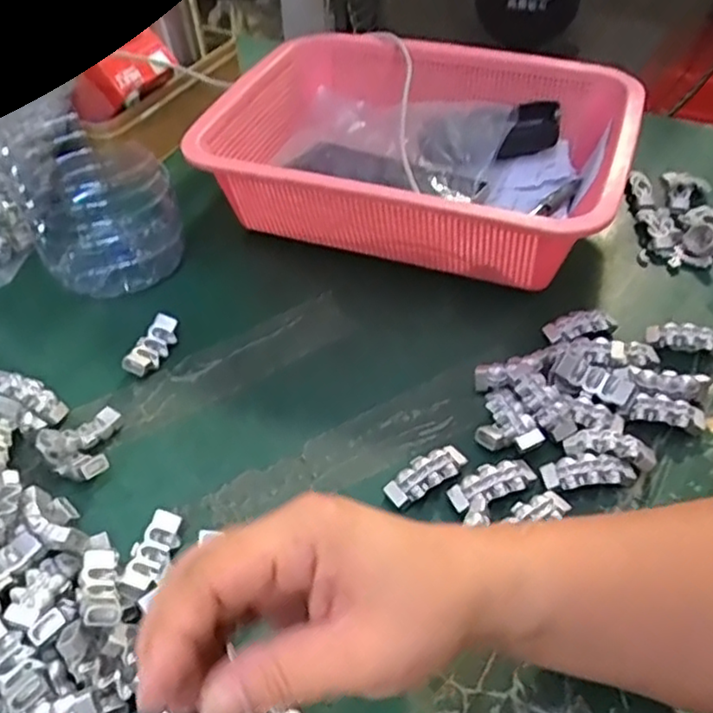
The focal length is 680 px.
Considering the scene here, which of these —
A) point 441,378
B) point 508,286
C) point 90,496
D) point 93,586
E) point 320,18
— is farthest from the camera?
point 320,18

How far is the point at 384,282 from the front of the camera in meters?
0.499

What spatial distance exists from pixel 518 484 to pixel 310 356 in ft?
0.520

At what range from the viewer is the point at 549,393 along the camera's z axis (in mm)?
387

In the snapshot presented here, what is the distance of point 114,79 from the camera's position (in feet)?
1.761

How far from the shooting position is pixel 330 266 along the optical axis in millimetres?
509

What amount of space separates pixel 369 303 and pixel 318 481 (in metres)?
0.154

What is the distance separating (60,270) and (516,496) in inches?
13.92

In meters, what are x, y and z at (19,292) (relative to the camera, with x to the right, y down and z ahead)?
(-0.250, -0.048, 0.505)

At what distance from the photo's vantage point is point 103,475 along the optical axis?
1.280 ft

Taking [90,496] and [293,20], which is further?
[293,20]

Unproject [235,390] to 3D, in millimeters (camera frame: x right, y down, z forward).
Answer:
(-76, 22, 429)

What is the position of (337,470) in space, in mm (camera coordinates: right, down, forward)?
(-11, 64, 385)

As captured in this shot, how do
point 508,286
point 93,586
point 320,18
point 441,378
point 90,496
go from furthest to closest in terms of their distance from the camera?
point 320,18, point 508,286, point 441,378, point 90,496, point 93,586

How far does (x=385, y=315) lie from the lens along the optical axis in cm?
47.8

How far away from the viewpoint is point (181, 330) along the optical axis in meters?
0.462

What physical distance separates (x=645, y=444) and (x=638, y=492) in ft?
0.094

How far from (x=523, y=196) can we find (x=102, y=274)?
1.041 feet

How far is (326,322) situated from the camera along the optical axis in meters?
0.470

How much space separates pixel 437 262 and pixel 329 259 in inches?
3.32

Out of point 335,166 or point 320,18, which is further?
point 320,18

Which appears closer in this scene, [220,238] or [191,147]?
[191,147]

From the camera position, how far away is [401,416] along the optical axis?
0.411m
